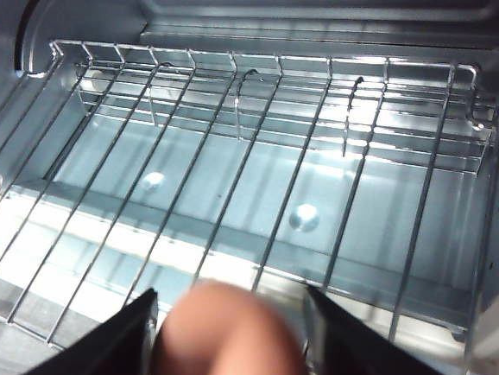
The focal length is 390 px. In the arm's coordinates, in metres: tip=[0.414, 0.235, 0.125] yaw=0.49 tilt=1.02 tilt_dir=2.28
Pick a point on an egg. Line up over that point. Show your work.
Egg: at (227, 346)
Spot straight below the gripper: (232, 299)
Error right in the image ≈ 0.008 m
Error up in the image ≈ -0.023 m
Image right, in the arm's axes = (cos(yaw), sin(yaw)) = (cos(0.49), sin(0.49)) = (0.882, 0.471)
Image up, in the arm's axes = (-sin(yaw), cos(yaw)) = (-0.471, 0.882)
Move = error right * image right + error up * image up = 0.008 * (0.882, 0.471) + (-0.023) * (-0.471, 0.882) = (0.018, -0.017) m
Goal = tip + move = (0.414, 0.235) + (0.018, -0.017) = (0.432, 0.218) m
Distance to move = sqrt(0.018^2 + (-0.017)^2) = 0.025 m
Already lined up (within 0.02 m)? 0.025 >= 0.02, so no
